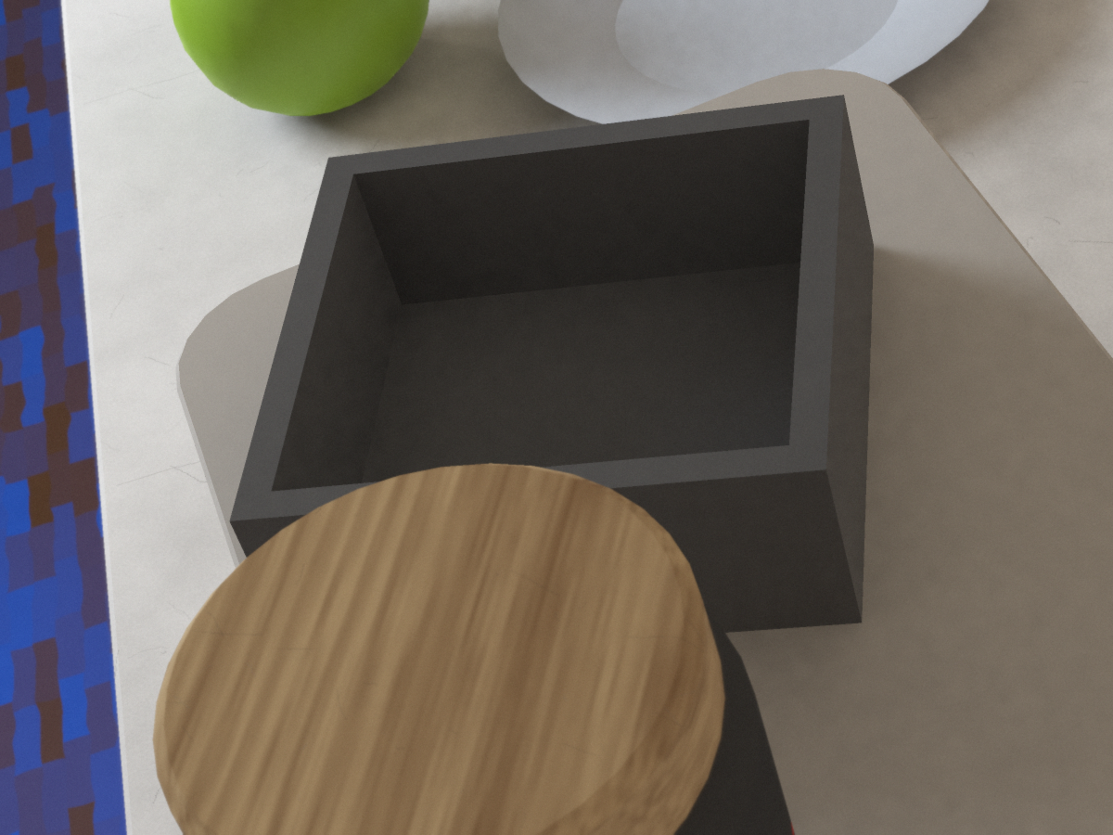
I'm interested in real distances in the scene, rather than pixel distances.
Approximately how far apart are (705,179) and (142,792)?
0.843ft

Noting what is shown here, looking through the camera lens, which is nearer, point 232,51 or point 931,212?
point 931,212

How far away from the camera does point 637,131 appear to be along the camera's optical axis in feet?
1.53

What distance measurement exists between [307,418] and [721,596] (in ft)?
0.26

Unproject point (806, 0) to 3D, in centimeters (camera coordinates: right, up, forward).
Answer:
(8.0, 13.3, 81.2)

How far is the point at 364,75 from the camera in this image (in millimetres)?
805

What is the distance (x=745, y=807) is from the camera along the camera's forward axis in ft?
0.92

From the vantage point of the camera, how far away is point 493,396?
475 mm

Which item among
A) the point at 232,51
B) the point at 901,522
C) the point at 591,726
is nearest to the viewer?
the point at 591,726

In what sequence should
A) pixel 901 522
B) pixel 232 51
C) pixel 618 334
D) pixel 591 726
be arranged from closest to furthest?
pixel 591 726 → pixel 901 522 → pixel 618 334 → pixel 232 51

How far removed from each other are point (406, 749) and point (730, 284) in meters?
0.22

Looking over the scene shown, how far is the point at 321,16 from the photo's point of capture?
785mm

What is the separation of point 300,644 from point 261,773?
0.02 meters

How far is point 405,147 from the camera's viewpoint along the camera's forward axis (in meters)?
0.81

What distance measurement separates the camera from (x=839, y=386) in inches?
16.47

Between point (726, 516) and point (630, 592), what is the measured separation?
0.405ft

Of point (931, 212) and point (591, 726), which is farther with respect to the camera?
point (931, 212)

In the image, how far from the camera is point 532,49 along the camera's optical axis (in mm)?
809

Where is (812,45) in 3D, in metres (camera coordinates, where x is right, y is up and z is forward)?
(0.080, 0.116, 0.794)

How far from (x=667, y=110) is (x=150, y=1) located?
0.23 m

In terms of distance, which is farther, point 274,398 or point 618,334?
point 618,334

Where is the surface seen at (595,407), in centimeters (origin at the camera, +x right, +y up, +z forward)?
(0.7, 0.2, 46.6)

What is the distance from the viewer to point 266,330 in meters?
0.51
